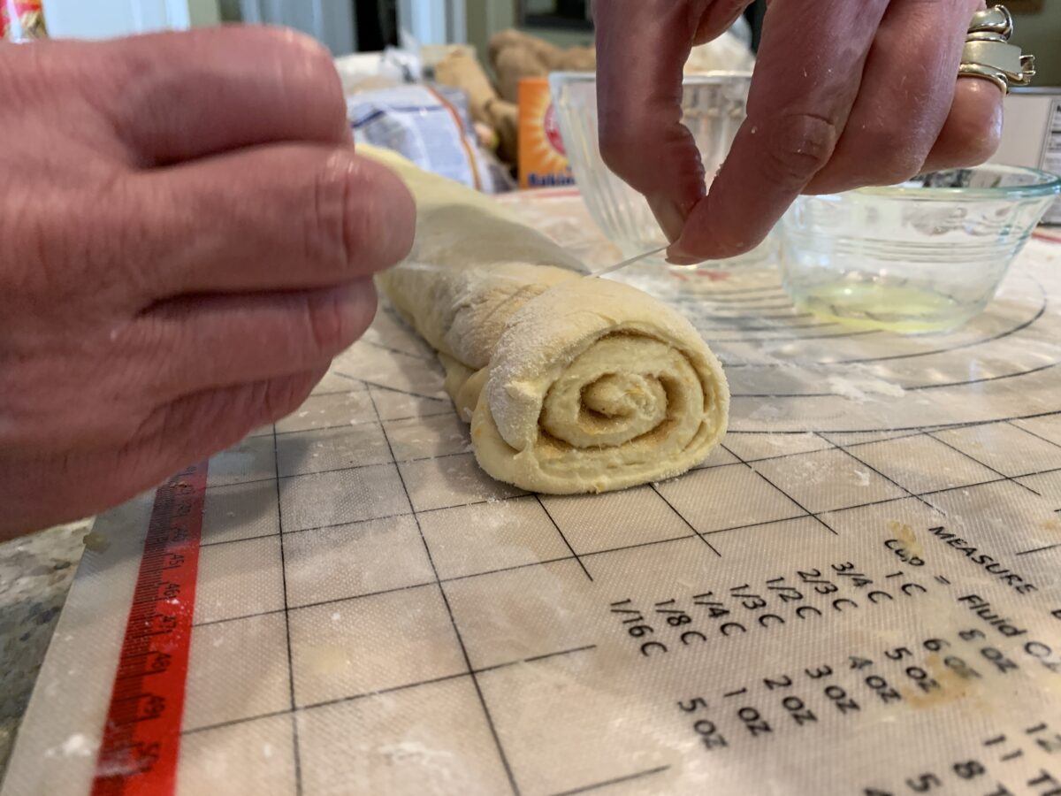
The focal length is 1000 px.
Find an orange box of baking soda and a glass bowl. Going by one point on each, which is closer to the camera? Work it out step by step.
Orange box of baking soda: at (540, 138), depth ≈ 87.9 cm
Glass bowl: at (619, 197), depth ≈ 59.4 cm
Depths: 59.4 < 87.9
Closer: glass bowl
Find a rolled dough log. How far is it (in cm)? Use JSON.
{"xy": [550, 350], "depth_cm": 34.1}
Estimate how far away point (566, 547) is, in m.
0.325
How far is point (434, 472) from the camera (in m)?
0.366
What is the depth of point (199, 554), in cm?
31.9
